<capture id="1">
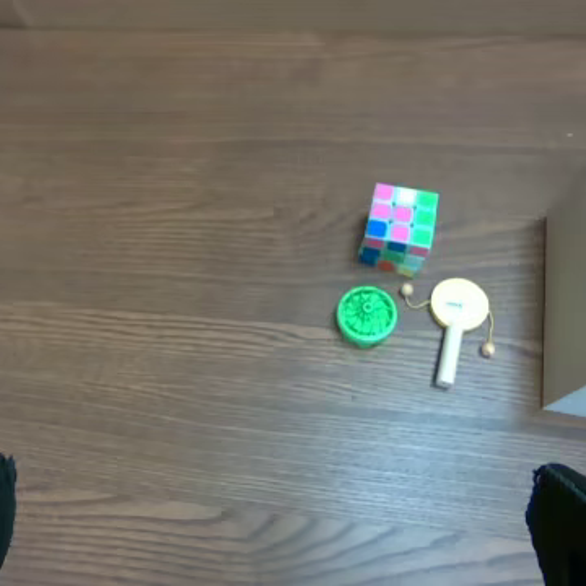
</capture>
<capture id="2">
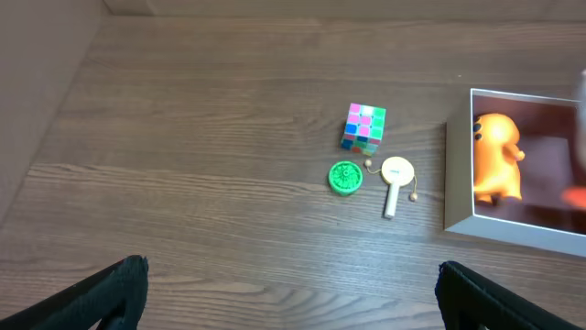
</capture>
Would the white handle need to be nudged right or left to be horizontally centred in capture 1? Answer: Left.
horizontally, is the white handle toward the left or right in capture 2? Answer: Right.
